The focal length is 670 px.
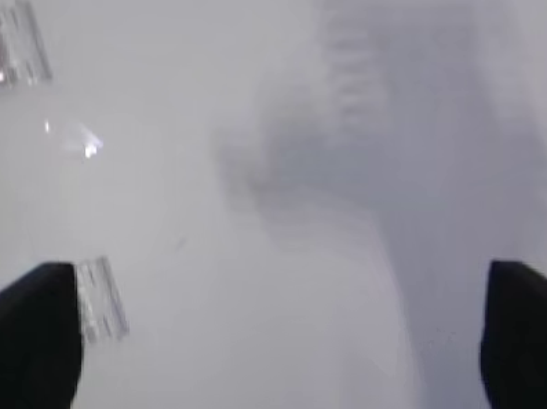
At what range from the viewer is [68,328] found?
11.6 cm

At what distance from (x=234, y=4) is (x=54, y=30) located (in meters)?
0.08

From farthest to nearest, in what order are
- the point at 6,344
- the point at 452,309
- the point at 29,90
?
the point at 452,309
the point at 29,90
the point at 6,344

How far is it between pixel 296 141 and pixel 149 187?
2.80 inches

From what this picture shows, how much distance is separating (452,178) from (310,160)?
6.8 centimetres

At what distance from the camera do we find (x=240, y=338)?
31.9 centimetres

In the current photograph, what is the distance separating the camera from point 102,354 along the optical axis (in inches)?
12.45

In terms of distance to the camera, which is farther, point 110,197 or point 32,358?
point 110,197

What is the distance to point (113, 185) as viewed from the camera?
1.010ft

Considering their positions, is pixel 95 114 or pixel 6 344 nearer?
pixel 6 344

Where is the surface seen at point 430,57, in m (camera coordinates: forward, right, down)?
(0.308, 0.073, -0.068)

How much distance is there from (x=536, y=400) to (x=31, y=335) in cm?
7.6

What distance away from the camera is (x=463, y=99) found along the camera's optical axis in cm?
31.1

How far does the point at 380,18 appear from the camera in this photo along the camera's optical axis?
0.999ft

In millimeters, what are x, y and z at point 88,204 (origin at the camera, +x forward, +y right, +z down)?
(308, -84, 0)

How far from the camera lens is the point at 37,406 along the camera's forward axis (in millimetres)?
106

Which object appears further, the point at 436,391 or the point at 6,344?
the point at 436,391

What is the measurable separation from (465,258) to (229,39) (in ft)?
0.49

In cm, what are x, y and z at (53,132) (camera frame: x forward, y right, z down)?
(30.4, -9.9, -3.2)

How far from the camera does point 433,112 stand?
0.31m

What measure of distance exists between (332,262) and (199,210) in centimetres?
6.7

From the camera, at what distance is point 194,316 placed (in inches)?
12.46

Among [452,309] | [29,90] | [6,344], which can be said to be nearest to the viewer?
[6,344]
